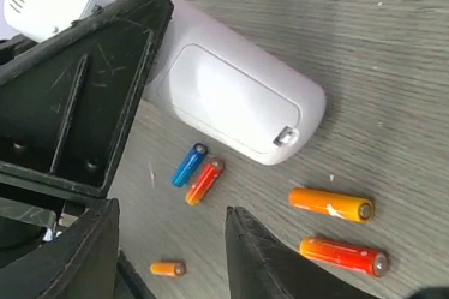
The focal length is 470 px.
**Question:** Quick check: fingertips to the remote at x=240, y=100, along the approach axis, how far? Tell me briefly.
**Answer:** Still 60 mm.

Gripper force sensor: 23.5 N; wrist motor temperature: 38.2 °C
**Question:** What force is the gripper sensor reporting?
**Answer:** The gripper force sensor reads 23.5 N.

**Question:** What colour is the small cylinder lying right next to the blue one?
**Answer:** Red

**Question:** How far to the side of the end effector does the remote at x=240, y=100 lie? Tell me briefly.
**Answer:** 28 mm right to line up with the remote at x=240, y=100.

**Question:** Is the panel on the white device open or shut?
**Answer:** The panel on the white device is shut.

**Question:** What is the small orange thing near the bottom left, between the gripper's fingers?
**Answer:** It is a small orange battery.

